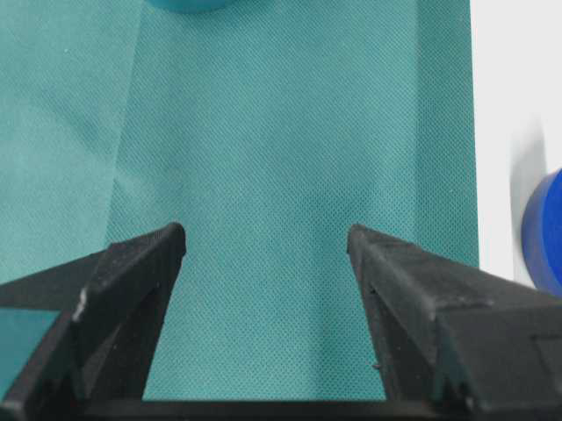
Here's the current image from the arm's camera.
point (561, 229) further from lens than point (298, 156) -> No.
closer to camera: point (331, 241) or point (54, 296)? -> I'd say point (54, 296).
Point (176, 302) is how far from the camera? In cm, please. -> Maybe 22.4 centimetres.
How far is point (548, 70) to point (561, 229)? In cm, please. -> Around 7.8 centimetres, point to point.
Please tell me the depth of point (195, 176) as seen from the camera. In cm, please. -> Roughly 23.7 centimetres from the viewpoint.
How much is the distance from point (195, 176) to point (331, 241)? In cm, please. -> My estimate is 6.2 centimetres.
